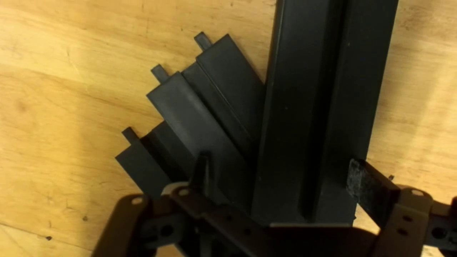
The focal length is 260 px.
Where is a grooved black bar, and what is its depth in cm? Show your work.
Position in the image: (173, 97)
Edges: (193, 156), (224, 133)
Span in pixels = √((224 − 193)² + (156 − 133)²) = 39 px
Physical span ≈ 2.7 cm
Depth = focal length × physical span ÷ span in pixels = 260 × 2.7 ÷ 39 = 18.0 cm
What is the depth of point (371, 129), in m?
0.16
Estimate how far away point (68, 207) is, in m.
0.23
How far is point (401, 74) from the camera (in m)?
0.17
